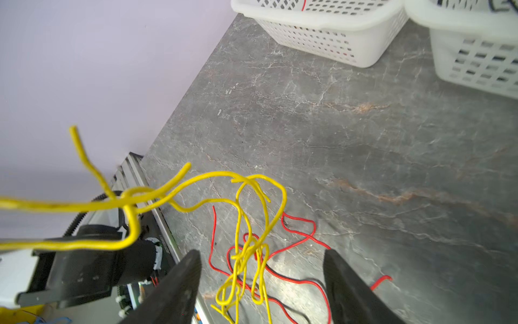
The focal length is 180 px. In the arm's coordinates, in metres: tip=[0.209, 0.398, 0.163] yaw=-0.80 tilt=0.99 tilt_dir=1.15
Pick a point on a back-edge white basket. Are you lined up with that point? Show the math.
Back-edge white basket: pixel (322, 27)
Spot straight below the gripper: (322, 249)
Offset right in the image ~ 0.052 m
Offset up in the image ~ 0.195 m
Image right, in the arm's axes = (cos(yaw), sin(yaw)) = (cos(-0.80), sin(-0.80)) = (0.697, -0.717)
Image up, in the arm's axes = (-sin(yaw), cos(yaw)) = (0.717, 0.697)
Move = offset right * image right + offset up * image up = 0.052 * (0.697, -0.717) + 0.195 * (0.717, 0.697) = (0.176, 0.099) m
New position = tip + move = (0.209, 0.398) + (0.176, 0.099) = (0.385, 0.497) m
Length of the move = sqrt(0.176**2 + 0.099**2) = 0.202 m
Lined up (within 0.02 m)? 0.202 >= 0.02, so no
